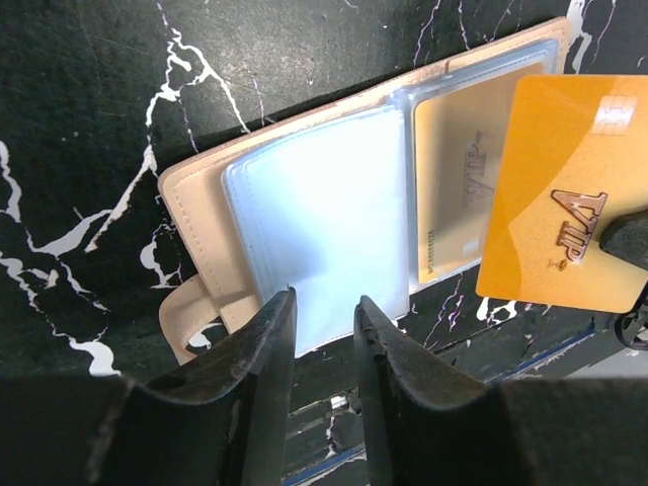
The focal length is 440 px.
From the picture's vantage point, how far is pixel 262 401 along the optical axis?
9.1 centimetres

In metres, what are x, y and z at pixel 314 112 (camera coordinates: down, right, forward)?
(-0.039, -0.003, 0.133)

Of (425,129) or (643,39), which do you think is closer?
(425,129)

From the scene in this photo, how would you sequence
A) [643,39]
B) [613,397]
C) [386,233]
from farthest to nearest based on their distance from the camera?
[643,39]
[386,233]
[613,397]

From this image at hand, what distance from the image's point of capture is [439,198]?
0.559 feet

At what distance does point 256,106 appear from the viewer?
128 mm

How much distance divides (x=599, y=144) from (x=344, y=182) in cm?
7.5

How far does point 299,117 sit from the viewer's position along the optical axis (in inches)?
5.15

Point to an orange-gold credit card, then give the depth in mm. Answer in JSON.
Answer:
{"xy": [606, 171], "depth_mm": 124}

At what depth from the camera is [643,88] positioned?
108 mm

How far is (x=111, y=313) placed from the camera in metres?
0.142

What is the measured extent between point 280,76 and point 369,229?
0.209 ft

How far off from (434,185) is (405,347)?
8.7 cm

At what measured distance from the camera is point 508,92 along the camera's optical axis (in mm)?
156

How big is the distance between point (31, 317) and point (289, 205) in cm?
8.4

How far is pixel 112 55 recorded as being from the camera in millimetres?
105

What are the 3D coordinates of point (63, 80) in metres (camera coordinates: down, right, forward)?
(-0.038, -0.061, 0.103)

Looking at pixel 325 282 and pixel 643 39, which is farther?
pixel 643 39
